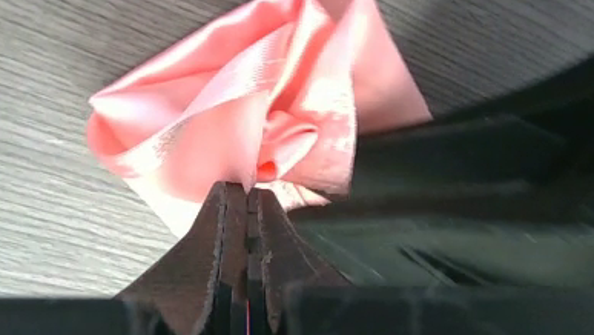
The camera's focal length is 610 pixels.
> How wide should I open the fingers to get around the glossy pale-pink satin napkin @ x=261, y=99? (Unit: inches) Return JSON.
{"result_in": 2.1}
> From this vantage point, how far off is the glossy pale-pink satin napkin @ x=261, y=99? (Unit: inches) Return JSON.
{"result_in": 5.8}
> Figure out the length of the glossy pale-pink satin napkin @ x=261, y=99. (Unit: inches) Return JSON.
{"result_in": 3.2}
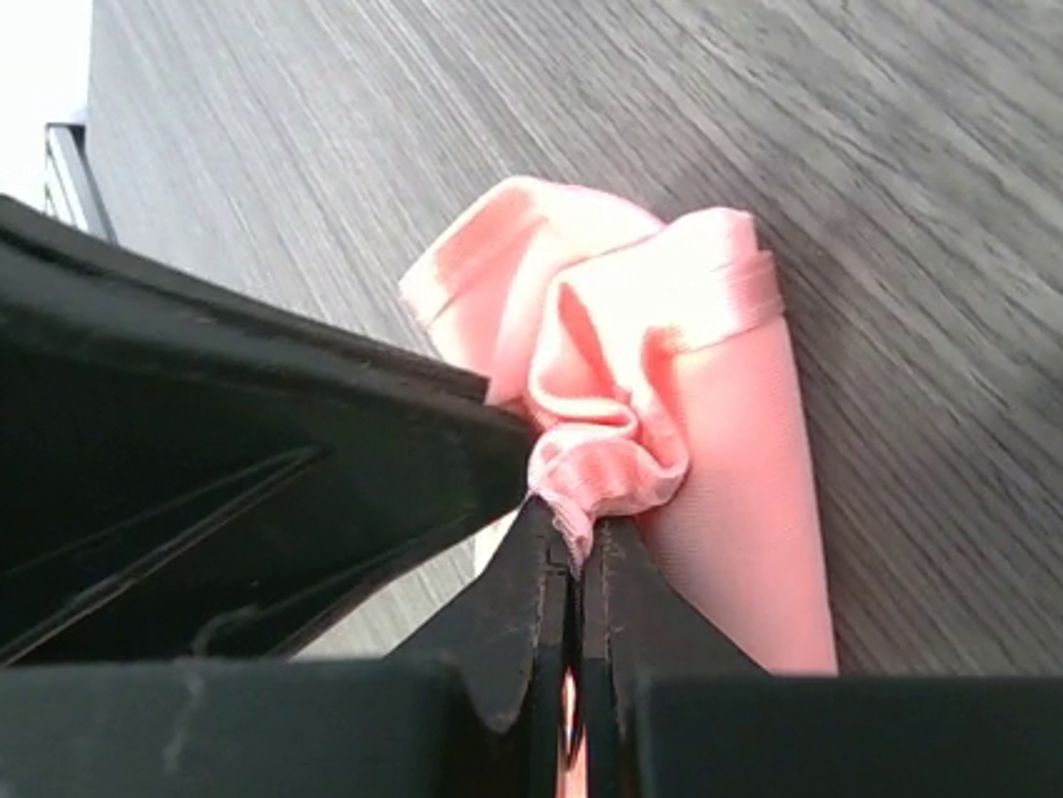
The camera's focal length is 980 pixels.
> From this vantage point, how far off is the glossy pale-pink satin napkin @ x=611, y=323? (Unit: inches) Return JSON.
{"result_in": 5.2}
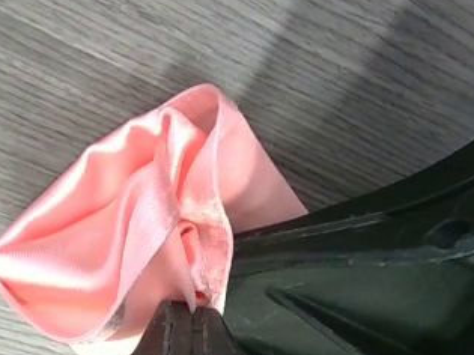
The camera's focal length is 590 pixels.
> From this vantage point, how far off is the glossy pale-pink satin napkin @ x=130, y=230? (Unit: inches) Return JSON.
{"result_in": 5.7}
